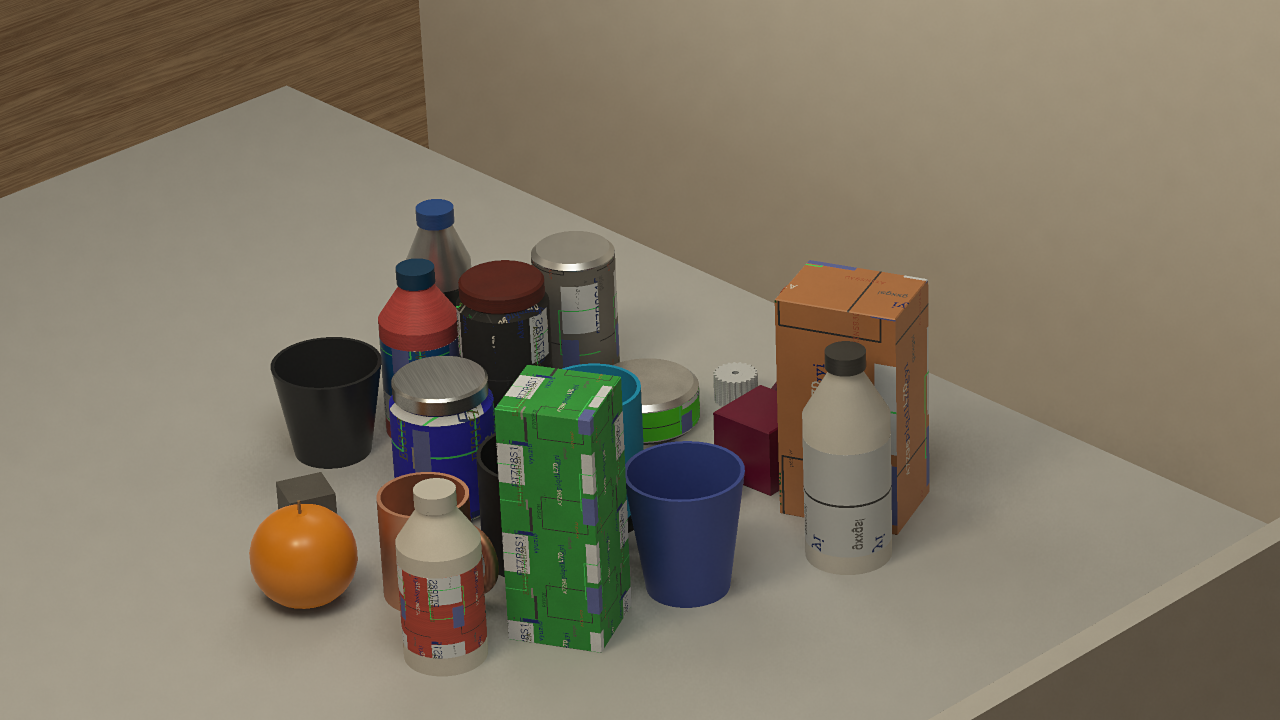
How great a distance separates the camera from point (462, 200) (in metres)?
3.621

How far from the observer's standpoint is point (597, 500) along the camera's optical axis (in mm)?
2909

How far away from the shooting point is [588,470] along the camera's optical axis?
289.1 centimetres

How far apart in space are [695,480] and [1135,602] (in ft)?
1.278

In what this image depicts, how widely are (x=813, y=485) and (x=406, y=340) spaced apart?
0.366m

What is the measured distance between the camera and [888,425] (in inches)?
118.41

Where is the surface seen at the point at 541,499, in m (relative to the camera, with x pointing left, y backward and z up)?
(0.069, -2.915, -0.098)

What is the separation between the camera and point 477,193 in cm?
363.2

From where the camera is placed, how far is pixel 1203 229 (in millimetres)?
3274

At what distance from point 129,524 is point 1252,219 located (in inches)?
35.35

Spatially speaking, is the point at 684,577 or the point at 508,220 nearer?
the point at 684,577

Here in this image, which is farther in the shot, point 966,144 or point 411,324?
point 966,144

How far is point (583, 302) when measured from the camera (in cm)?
324.7

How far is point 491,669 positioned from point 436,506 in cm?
13.4

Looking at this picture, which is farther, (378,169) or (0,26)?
(0,26)

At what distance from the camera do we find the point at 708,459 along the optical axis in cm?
302.8

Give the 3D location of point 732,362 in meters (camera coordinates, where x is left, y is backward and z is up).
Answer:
(-0.074, -3.339, -0.002)
